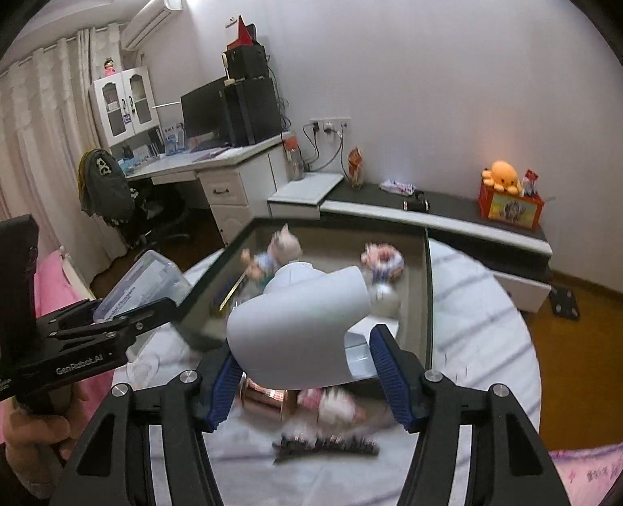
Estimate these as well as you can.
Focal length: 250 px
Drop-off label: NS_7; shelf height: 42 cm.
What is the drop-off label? The drop-off label is NS_7.
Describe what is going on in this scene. A gripper with blue pads is holding a white, rounded object above a table with a dark-rimmed tray and several small items on it. A hand is visible at the left, and behind the table are a desk with a monitor, a low cabinet and a pale wall.
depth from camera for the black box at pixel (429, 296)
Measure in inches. 9.3
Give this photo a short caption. Gripper holding a white object over a table
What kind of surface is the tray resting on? The tray is resting on a table with a white, grey-streaked top.
